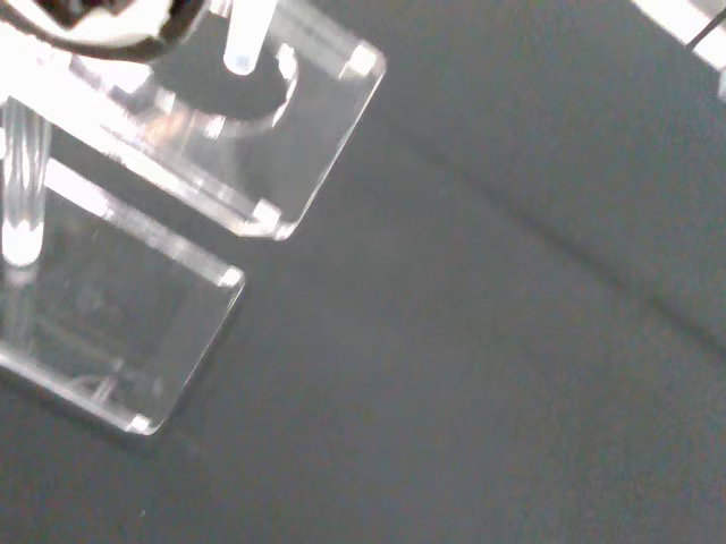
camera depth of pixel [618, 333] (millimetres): 506
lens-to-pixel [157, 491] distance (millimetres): 329
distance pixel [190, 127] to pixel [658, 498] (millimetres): 402
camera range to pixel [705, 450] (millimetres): 494
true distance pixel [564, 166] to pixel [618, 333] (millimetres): 142
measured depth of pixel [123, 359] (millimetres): 346
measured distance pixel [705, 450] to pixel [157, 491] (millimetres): 376
